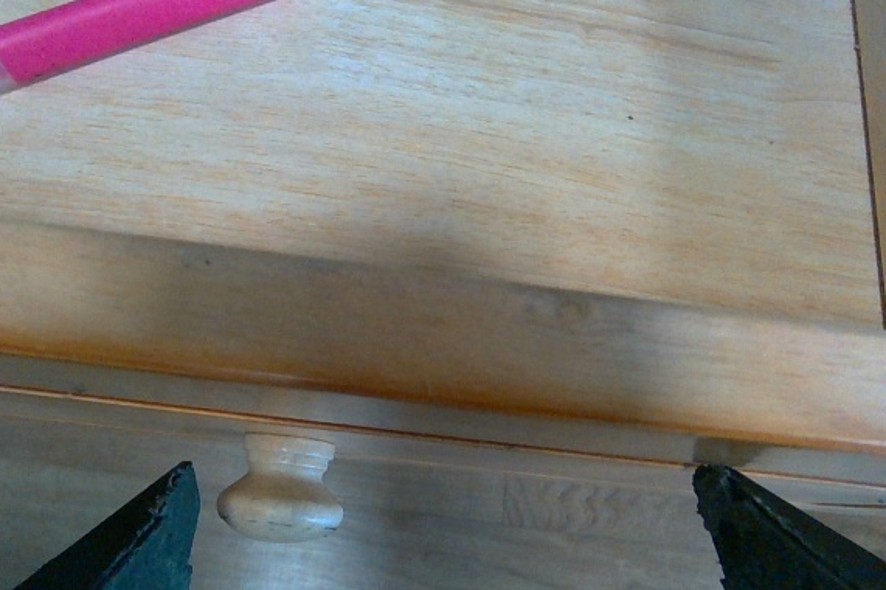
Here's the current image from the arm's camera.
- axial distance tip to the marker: 10 cm
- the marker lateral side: left
